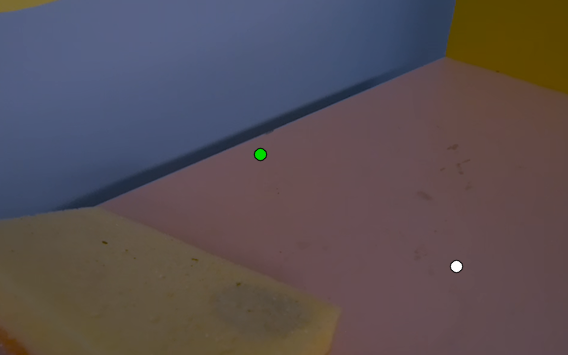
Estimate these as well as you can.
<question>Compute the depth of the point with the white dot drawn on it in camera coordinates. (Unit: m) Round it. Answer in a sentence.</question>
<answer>In this image, the depth of the point with the white dot drawn on it is roughly 0.17 m.</answer>
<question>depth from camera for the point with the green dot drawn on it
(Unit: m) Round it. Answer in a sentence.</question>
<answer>The point with the green dot drawn on it has a depth from the camera of 0.23 m.</answer>
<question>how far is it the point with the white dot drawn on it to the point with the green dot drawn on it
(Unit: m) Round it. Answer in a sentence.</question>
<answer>The vector from the point with the white dot drawn on it to the point with the green dot drawn on it has a length of 0.11 m.</answer>
